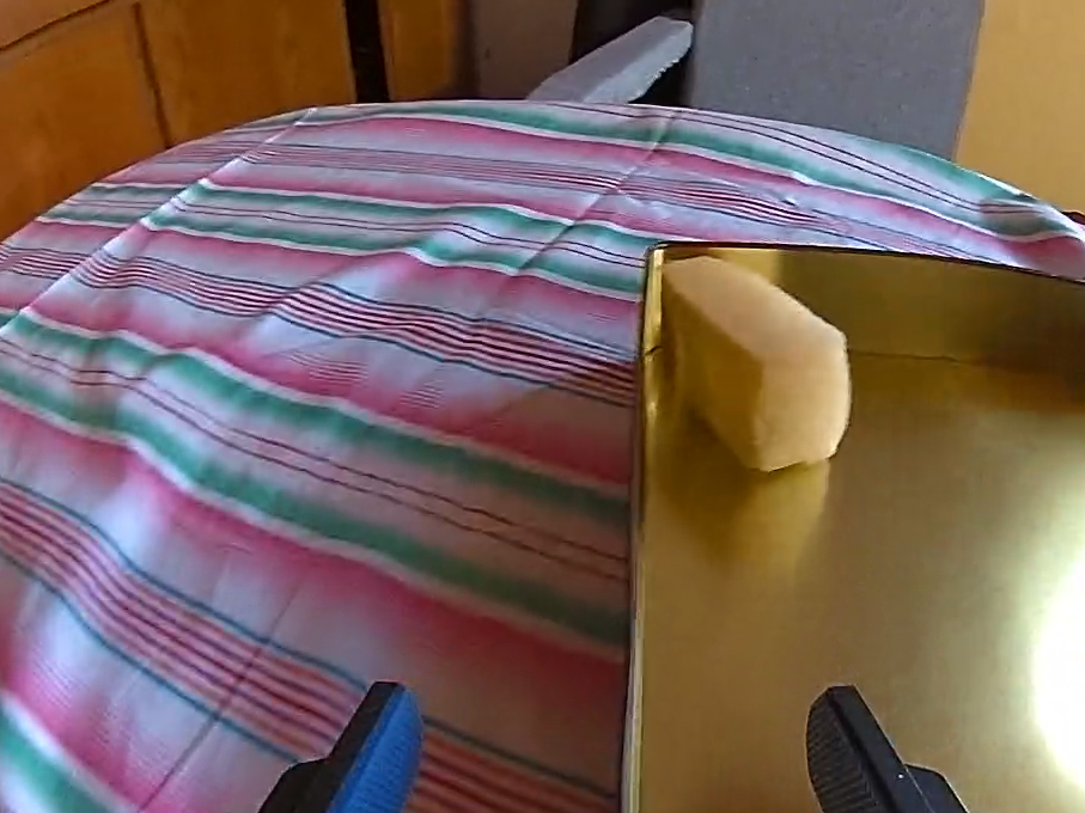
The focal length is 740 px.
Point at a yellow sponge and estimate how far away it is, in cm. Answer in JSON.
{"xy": [766, 372], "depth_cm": 22.8}
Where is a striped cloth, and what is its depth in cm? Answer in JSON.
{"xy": [273, 426], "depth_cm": 27.6}
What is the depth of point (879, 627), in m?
0.210
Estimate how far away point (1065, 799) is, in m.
0.168
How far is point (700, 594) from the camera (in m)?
0.219
